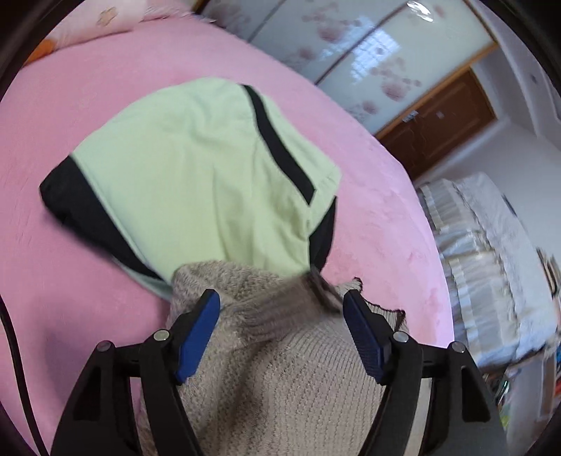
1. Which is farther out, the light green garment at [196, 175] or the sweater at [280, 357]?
the light green garment
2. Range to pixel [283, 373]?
approximately 14 cm
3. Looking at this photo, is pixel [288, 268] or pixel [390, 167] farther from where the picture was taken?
pixel [390, 167]
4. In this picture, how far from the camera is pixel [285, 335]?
approximately 15 cm
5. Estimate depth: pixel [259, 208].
approximately 19 cm
